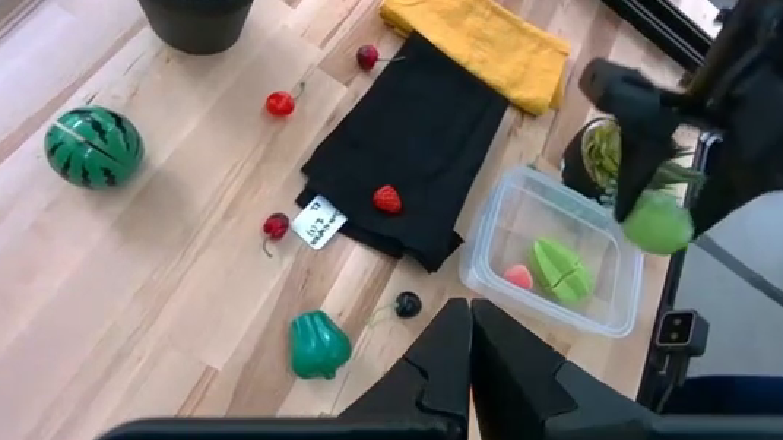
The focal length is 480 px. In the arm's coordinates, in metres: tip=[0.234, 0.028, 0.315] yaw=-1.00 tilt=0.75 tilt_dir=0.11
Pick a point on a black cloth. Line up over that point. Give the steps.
Black cloth: pixel (424, 135)
Spot straight below the gripper: (302, 372)
Offset right in the image ≈ 0.109 m
Offset up in the image ≈ 0.247 m
Image right, in the arm's axes = (cos(yaw), sin(yaw)) = (cos(-1.00), sin(-1.00)) = (0.540, -0.841)
Image up, in the arm's axes = (-sin(yaw), cos(yaw)) = (0.841, 0.540)
Move = offset right · image right + offset up · image up = 0.109 · (0.540, -0.841) + 0.247 · (0.841, 0.540) = (0.267, 0.042) m
Target = tip + move = (0.234, 0.028) + (0.267, 0.042) = (0.501, 0.070) m
Length of the move = √(0.267² + 0.042²) = 0.270 m
Lined up to begin with (within 0.02 m)? 0.270 ≥ 0.02, so no
